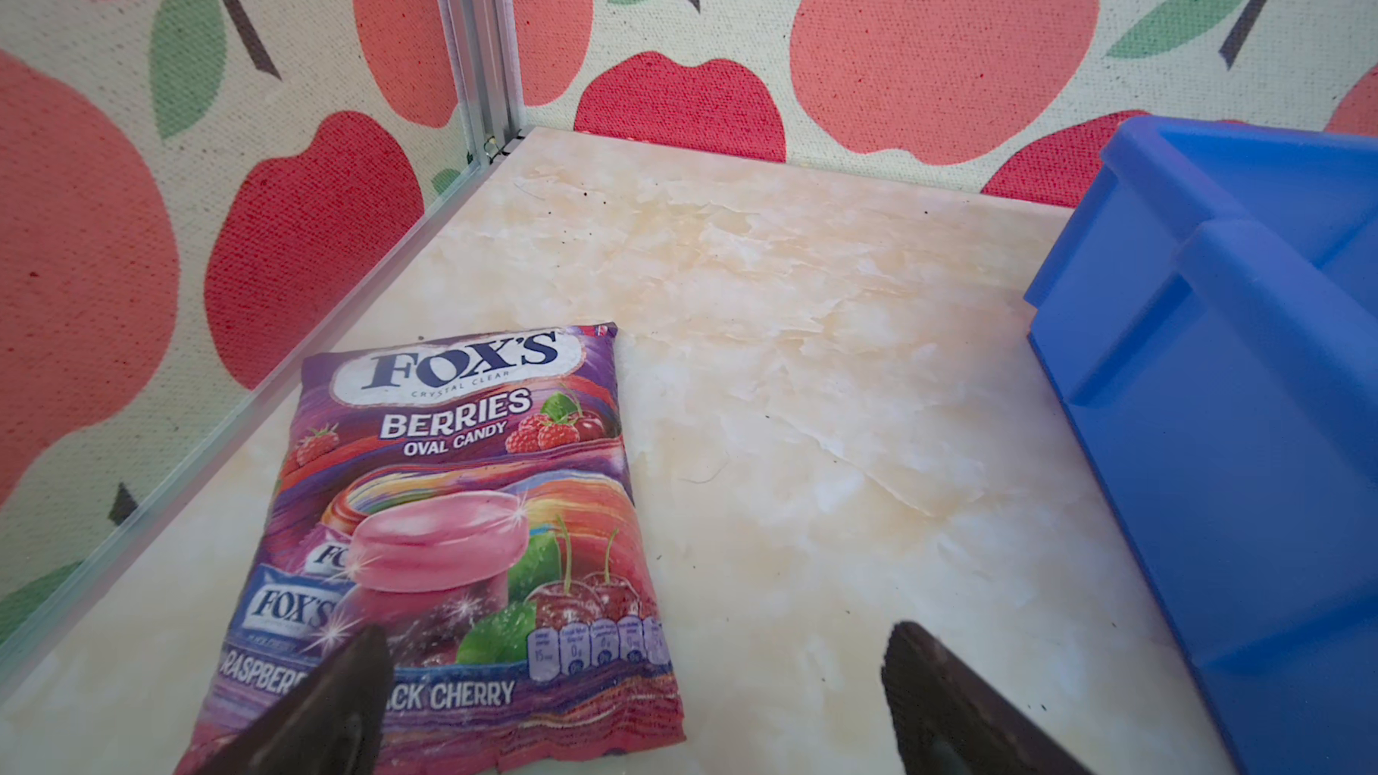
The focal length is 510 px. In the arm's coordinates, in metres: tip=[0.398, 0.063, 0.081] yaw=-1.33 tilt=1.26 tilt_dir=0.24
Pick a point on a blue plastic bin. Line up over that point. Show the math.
Blue plastic bin: at (1204, 294)
Where the gripper would land: (635, 730)
Offset right in the image ≈ 0.170 m
Offset up in the image ≈ 0.087 m
Image right, in the arm's axes = (cos(yaw), sin(yaw)) = (cos(-1.33), sin(-1.33)) = (0.238, -0.971)
Image up, in the arm's axes = (-sin(yaw), cos(yaw)) = (0.971, 0.238)
Move = offset right · image right + offset up · image up = 0.170 · (0.238, -0.971) + 0.087 · (0.971, 0.238) = (0.125, -0.144) m
New position = tip + move = (0.398, 0.063) + (0.125, -0.144) = (0.523, -0.081) m
Distance to move = √(0.125² + (-0.144)²) = 0.191 m
Lined up already (within 0.02 m)? 0.191 ≥ 0.02, so no
